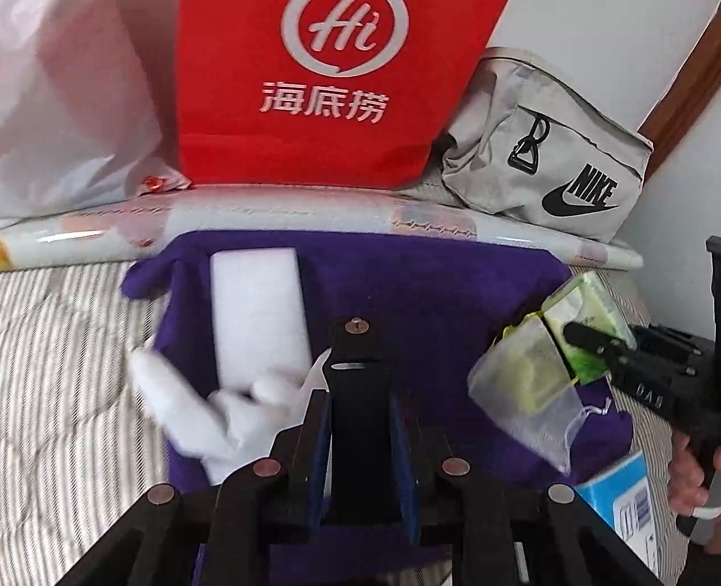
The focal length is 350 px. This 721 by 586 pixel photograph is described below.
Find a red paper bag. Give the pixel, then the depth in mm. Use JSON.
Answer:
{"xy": [330, 59], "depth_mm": 207}

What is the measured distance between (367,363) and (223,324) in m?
0.089

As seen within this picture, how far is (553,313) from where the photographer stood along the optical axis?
0.791ft

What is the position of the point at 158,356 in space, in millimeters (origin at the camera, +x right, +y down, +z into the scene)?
(-93, 28, 140)

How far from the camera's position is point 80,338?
17.7 cm

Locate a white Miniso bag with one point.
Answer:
[24,105]

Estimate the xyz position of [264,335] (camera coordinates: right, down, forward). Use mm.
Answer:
(-50, 22, 176)

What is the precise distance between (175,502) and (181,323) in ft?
0.430

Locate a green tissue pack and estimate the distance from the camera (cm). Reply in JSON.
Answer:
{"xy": [585, 309], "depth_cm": 22.1}

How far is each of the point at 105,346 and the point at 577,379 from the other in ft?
1.126

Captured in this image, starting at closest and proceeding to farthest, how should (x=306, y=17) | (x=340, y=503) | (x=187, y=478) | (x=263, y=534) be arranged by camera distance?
(x=263, y=534)
(x=340, y=503)
(x=187, y=478)
(x=306, y=17)

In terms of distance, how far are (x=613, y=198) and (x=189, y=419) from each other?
486mm

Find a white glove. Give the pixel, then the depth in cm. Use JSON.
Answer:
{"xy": [193, 405], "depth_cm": 13.5}

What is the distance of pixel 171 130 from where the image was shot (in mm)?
243

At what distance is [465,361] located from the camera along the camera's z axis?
251 mm

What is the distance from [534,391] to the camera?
8.84 inches

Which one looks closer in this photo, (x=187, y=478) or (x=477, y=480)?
(x=477, y=480)

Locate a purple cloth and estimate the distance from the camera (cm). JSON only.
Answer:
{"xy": [421, 281], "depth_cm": 27.4}

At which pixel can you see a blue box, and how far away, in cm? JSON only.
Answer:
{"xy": [625, 509], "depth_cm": 15.6}

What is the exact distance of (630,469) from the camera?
0.580 ft

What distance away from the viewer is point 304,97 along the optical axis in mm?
230

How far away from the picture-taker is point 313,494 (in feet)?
0.235

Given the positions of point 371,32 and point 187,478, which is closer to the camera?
point 187,478
